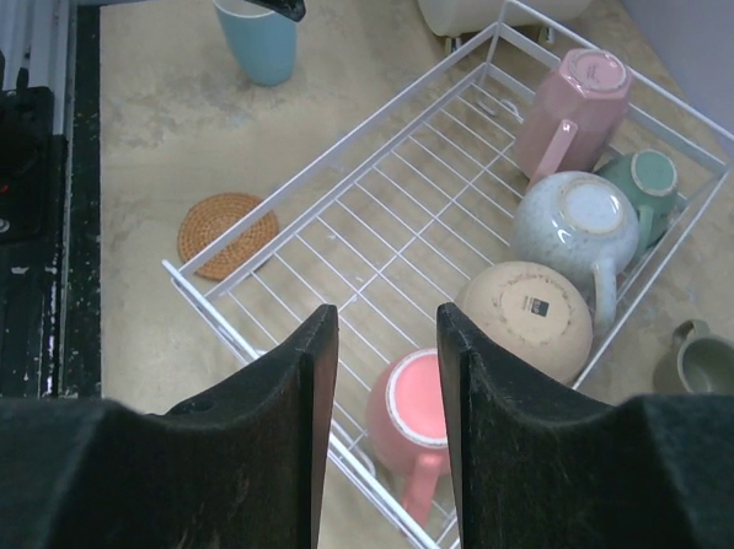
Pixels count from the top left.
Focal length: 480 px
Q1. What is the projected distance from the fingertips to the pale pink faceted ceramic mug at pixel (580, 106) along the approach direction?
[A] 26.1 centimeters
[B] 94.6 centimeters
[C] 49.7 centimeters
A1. A

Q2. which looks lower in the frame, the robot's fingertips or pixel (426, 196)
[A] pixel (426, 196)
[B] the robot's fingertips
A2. B

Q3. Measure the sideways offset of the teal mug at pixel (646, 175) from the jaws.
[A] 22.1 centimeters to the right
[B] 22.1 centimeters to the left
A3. A

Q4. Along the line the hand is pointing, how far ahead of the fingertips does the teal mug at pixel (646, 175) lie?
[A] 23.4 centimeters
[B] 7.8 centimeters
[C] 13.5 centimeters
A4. A

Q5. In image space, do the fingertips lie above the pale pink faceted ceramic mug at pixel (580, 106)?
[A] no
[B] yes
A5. A

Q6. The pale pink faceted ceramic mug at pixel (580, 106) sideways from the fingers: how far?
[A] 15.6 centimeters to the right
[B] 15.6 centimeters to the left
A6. A

